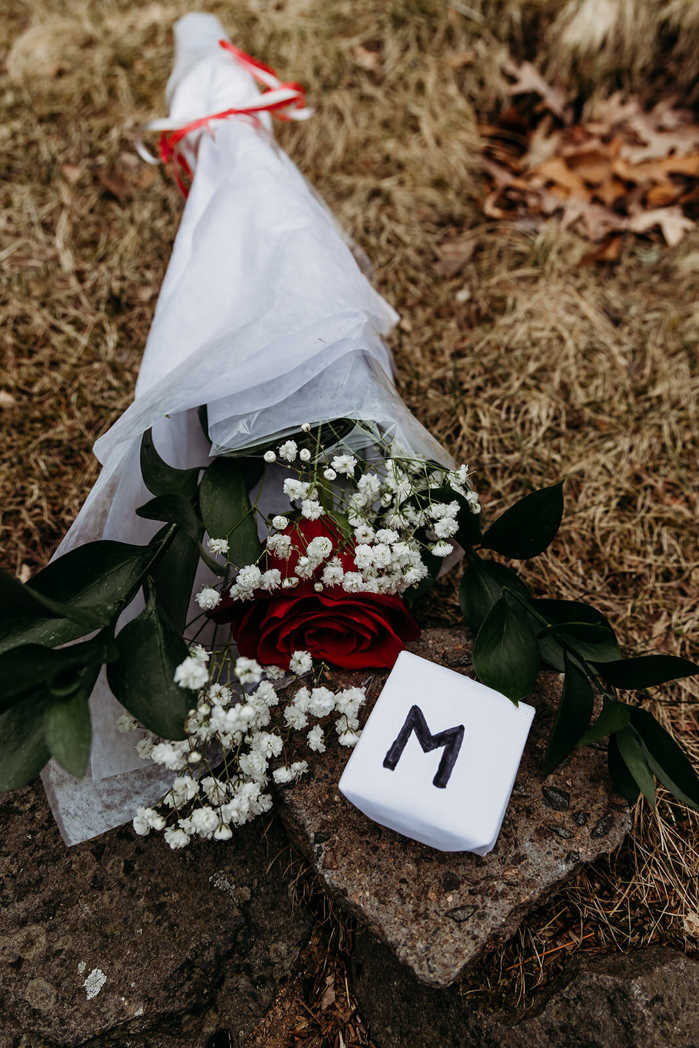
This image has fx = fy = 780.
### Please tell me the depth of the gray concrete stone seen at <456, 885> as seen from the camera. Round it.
about 33 centimetres

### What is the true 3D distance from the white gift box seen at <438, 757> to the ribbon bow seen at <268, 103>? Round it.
about 42 centimetres

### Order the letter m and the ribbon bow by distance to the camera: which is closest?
the letter m

